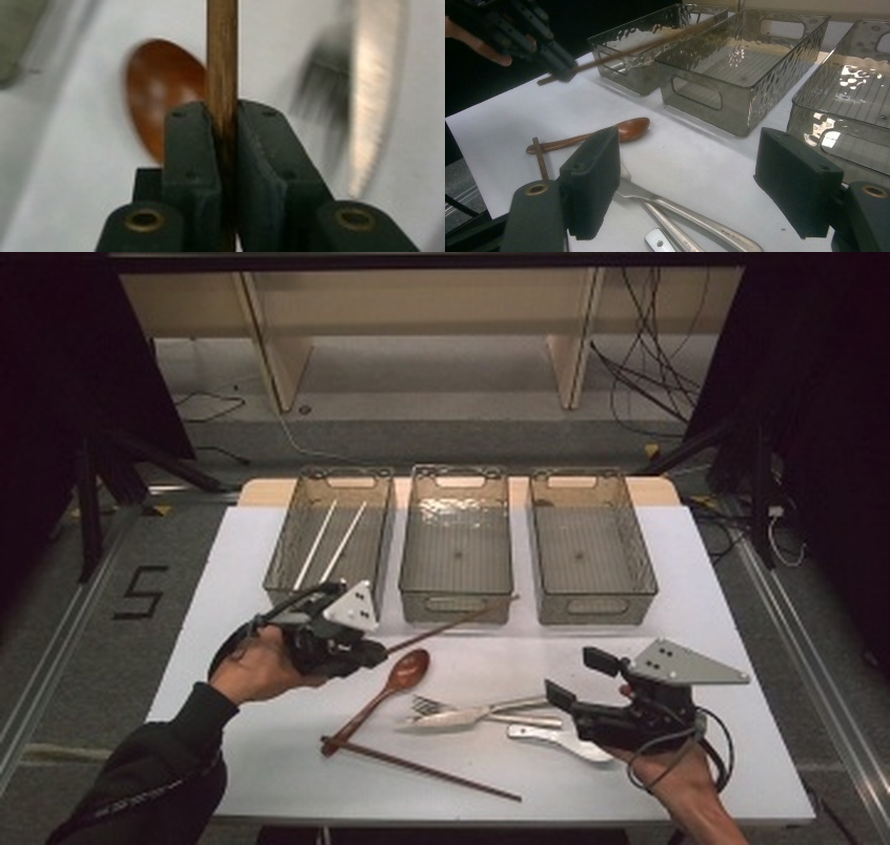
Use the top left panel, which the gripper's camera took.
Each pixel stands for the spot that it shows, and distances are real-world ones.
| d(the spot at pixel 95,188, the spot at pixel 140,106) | 4.2 cm |
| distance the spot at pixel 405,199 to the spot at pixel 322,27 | 8.2 cm |
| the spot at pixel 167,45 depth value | 20.8 cm |
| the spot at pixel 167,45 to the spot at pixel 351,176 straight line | 9.5 cm |
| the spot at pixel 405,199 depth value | 20.6 cm |
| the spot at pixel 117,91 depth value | 22.3 cm |
